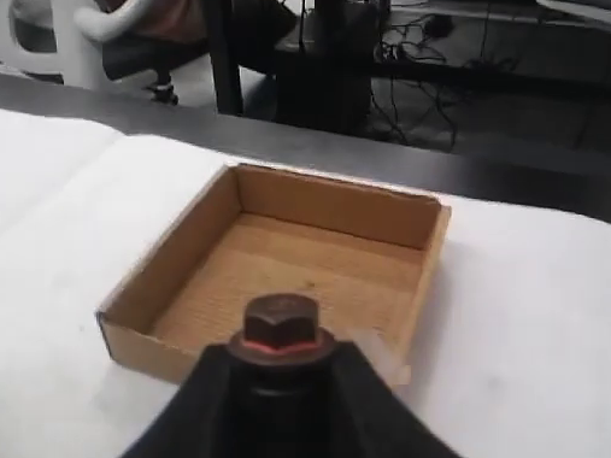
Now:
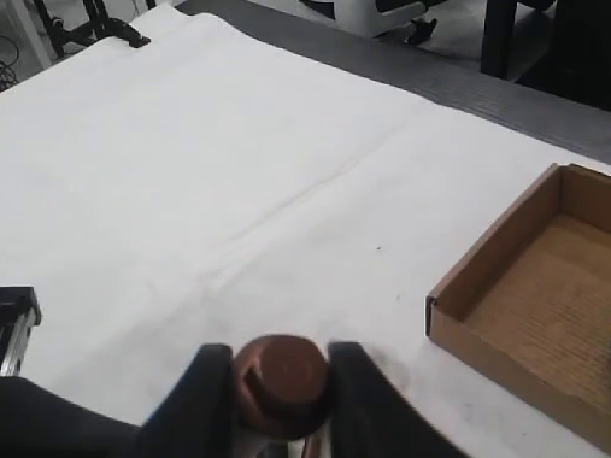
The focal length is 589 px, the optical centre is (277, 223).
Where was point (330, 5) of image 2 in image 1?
[59, 76]
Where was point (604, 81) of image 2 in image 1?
[326, 127]
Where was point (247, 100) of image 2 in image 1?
out of view
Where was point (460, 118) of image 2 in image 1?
[151, 144]
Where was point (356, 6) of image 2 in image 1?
[84, 75]
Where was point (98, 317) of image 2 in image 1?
out of view
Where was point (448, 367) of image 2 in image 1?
[136, 385]
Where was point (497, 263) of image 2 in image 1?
[181, 267]
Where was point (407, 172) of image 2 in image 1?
[96, 200]
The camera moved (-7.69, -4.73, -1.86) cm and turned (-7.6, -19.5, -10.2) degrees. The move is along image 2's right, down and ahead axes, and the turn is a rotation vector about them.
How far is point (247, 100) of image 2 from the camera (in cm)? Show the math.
Match in image 1: out of view, so can't triangulate
Depth ≈ 59.4 cm
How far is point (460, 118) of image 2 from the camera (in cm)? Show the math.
Match in image 1: (151, 144)
Lens distortion: small
Without the rotation = (151, 144) rotated by (7.6, 19.5, 10.2) degrees = (376, 60)
Shift in x = 376 − 460 = -84 px
Pixels from centre = 376 − 277 = 99 px
Depth = (focal length × move right − pixels from centre × move ahead) / shift = (589 × (-7.69) − 99 × (-1.86)) / (-84) = (-4529.41 − (-184.14)) / (-84) = -4345.27 / (-84) = 51.7 cm
